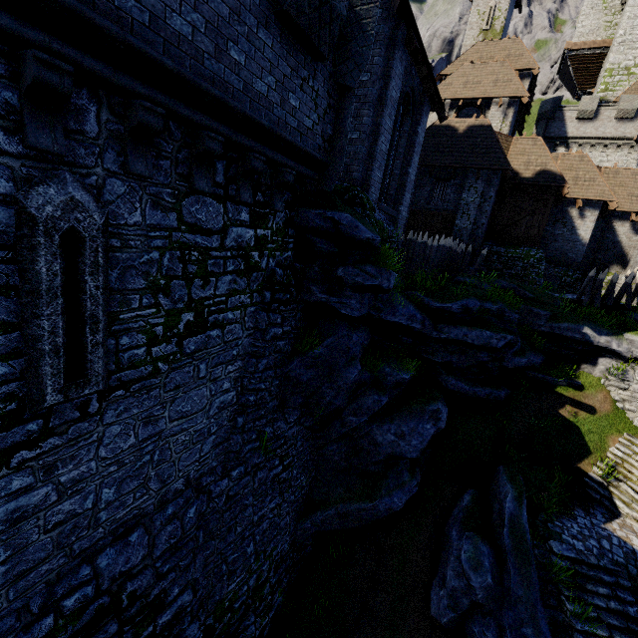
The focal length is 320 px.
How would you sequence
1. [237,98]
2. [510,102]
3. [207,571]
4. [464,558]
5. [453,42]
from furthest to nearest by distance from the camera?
[453,42], [510,102], [464,558], [207,571], [237,98]

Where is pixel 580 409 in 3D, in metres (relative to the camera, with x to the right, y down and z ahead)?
(11.83, 4.08, 14.42)

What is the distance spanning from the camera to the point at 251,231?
21.0 ft

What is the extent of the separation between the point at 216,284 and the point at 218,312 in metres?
0.57

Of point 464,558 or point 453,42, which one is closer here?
point 464,558

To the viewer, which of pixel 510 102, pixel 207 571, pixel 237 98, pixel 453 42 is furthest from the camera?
pixel 453 42

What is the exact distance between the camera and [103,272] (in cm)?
409

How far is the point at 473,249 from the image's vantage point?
1895 cm

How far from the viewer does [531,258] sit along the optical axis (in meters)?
19.4

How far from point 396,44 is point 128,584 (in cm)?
1400

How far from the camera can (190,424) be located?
638 centimetres

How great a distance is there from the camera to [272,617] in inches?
400

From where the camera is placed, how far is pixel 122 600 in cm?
546

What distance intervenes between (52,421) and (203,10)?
5592mm

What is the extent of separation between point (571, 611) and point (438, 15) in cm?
10880

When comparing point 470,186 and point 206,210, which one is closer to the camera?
point 206,210

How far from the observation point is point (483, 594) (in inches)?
336

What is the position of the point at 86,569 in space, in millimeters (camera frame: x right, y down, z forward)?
(-3671, 3954, 5031)

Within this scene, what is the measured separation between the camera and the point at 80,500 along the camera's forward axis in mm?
4777

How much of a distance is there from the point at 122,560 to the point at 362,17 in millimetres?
11162

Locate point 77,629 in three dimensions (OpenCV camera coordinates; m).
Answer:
(-3.69, 4.74, 4.87)

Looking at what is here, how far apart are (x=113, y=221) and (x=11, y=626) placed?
5.58 metres

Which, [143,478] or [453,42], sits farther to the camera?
[453,42]
